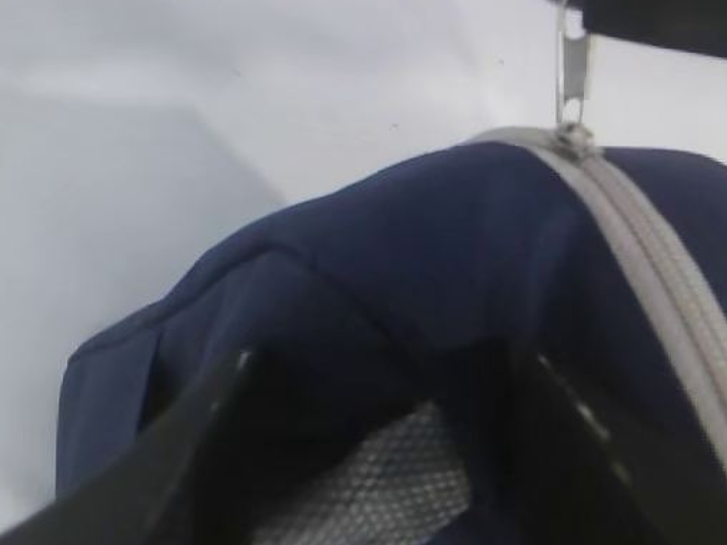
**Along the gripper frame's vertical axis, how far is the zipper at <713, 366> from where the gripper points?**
up by 1.6 centimetres

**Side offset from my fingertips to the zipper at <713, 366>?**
right by 4.6 centimetres

